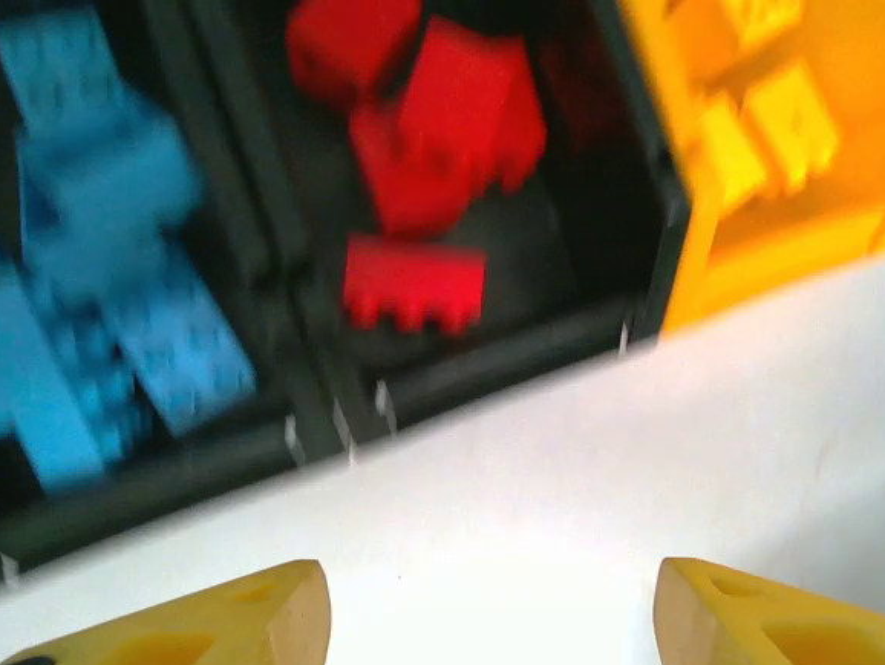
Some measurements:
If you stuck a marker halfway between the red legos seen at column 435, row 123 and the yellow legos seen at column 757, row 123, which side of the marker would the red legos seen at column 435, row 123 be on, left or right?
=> Left.
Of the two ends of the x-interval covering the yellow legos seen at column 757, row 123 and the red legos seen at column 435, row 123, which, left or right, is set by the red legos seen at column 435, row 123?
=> Left.
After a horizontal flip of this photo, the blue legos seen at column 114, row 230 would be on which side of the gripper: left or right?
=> Right.
